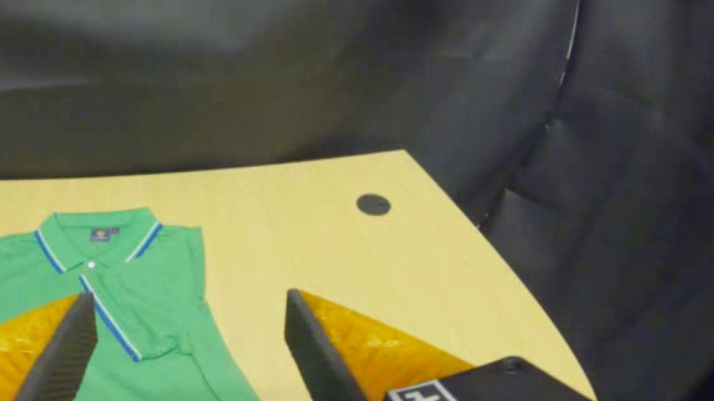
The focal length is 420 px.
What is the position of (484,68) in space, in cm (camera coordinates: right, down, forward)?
(27.3, -26.8, 76.5)

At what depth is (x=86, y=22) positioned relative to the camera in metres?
0.418

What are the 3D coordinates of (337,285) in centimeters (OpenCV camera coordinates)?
(-1.8, 12.1, 51.8)

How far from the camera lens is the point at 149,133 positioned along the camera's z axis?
1.898ft

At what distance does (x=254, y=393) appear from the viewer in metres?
0.368

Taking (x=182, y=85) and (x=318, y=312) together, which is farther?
(x=182, y=85)

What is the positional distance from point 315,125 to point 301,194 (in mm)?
143

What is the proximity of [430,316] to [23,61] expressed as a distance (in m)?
0.683

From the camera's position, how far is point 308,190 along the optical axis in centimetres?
67.6

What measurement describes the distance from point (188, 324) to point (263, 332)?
0.271 ft

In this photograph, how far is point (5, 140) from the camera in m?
0.470

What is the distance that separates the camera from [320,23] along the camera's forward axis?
573 millimetres

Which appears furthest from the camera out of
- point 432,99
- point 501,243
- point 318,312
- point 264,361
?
point 501,243

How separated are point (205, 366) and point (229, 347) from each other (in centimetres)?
3.7

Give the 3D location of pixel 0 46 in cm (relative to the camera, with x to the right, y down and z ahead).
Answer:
(-48.2, -23.5, 37.5)

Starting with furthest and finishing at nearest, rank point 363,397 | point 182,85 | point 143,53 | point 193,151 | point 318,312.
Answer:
point 193,151 > point 182,85 > point 143,53 > point 318,312 > point 363,397

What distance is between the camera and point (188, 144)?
625mm

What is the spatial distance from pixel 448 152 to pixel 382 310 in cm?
48.1

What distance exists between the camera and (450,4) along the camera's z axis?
644 mm

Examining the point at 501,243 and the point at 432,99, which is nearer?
the point at 432,99

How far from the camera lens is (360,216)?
643mm

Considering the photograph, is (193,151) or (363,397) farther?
(193,151)

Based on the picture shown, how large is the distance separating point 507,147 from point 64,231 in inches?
35.71
